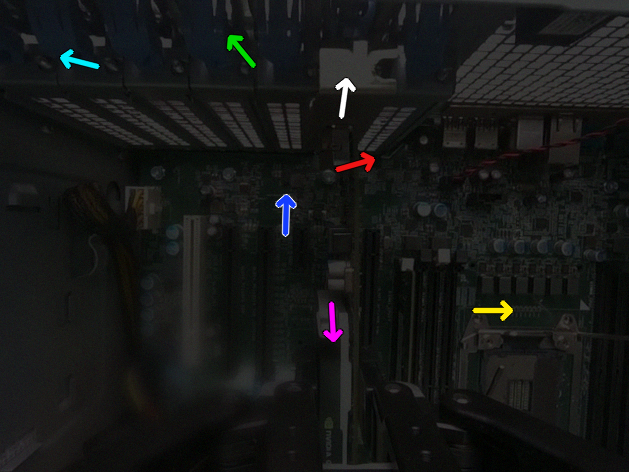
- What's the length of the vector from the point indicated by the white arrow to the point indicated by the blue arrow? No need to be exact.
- roughly 12 cm
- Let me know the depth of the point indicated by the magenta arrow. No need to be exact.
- roughly 13 cm
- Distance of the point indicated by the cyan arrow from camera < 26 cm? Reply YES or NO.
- YES
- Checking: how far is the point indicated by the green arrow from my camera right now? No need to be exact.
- roughly 11 cm
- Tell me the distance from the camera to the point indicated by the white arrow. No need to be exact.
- roughly 12 cm
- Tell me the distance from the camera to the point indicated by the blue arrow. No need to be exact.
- roughly 23 cm
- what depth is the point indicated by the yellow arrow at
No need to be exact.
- roughly 23 cm
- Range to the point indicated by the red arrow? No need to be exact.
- roughly 23 cm
